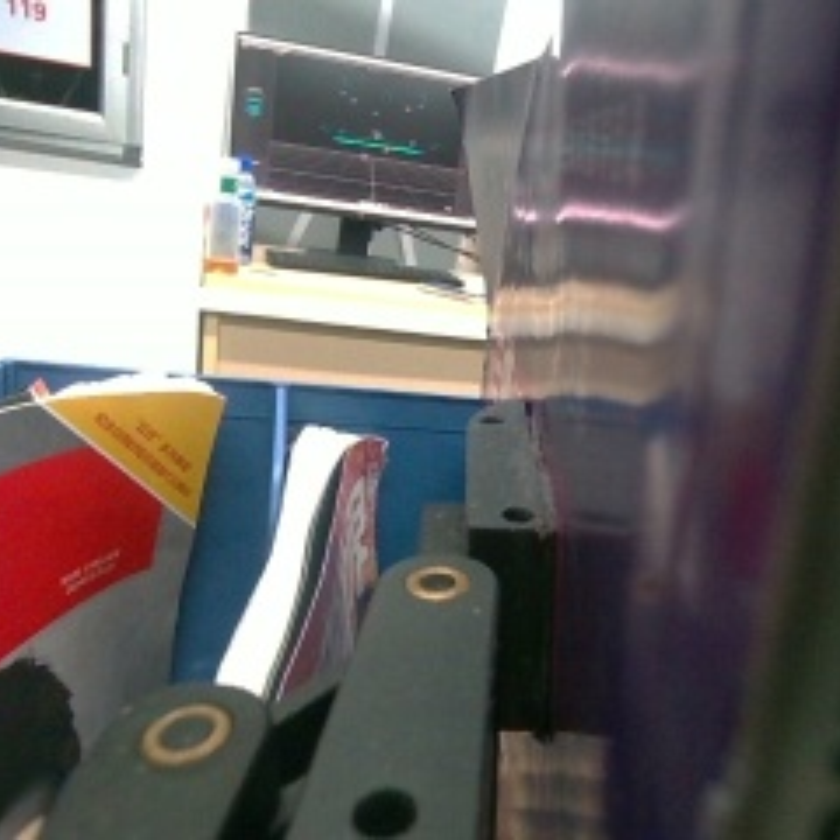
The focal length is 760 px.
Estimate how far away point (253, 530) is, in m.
0.26
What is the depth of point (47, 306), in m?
1.27
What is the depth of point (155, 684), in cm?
26.1
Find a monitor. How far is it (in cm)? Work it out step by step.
Location: (344, 120)
Endpoints: (339, 217), (369, 59)
Apparent size = sqrt((369 - 339)^2 + (217 - 59)^2) = 161 px
Actual size ≈ 34.8 cm
Distance = focal length * actual size / apparent size = 760 * 34.8 / 161 = 164.3 cm
